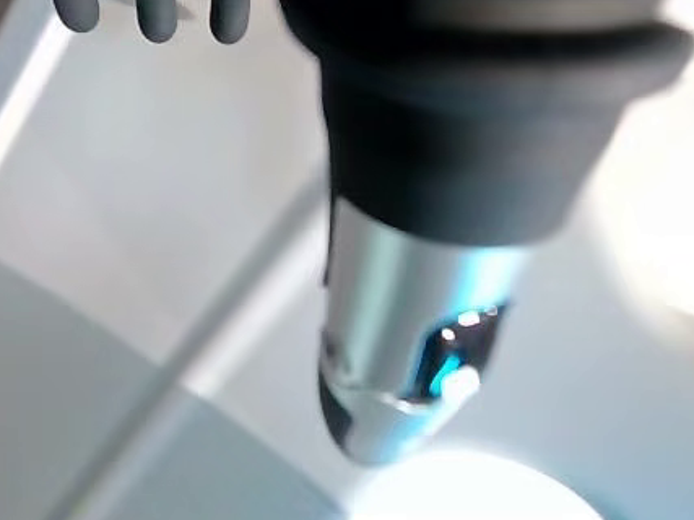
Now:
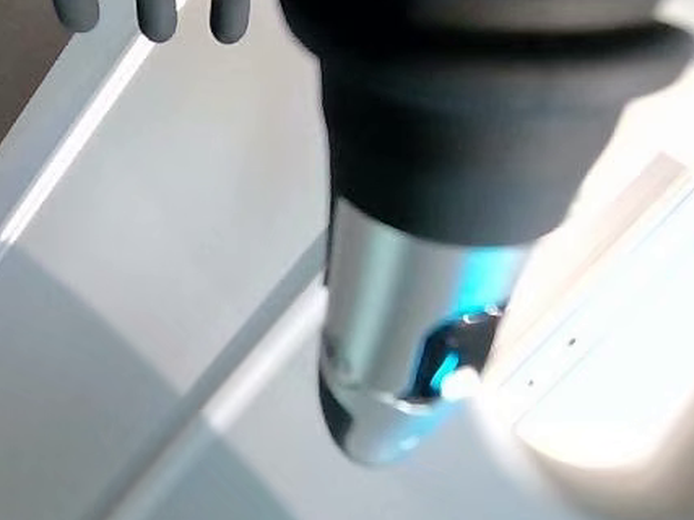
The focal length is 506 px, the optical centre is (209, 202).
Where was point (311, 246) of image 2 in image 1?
hidden
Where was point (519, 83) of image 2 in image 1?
on the gripper
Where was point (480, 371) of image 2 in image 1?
on the gripper
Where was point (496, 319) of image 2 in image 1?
on the gripper
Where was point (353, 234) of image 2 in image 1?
on the gripper
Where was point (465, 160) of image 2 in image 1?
on the gripper
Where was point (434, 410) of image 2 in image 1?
on the gripper
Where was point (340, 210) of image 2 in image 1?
on the gripper
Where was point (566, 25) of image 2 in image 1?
on the gripper
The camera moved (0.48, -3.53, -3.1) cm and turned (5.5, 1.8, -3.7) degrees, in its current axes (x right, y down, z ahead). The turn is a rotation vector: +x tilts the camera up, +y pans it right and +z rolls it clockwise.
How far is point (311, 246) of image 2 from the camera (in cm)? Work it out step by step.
In image 1: hidden, so can't triangulate
Depth ≈ 19.6 cm
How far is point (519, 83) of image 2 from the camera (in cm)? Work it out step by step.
In image 1: it moves with the camera, so can't triangulate
Depth ≈ 5.1 cm
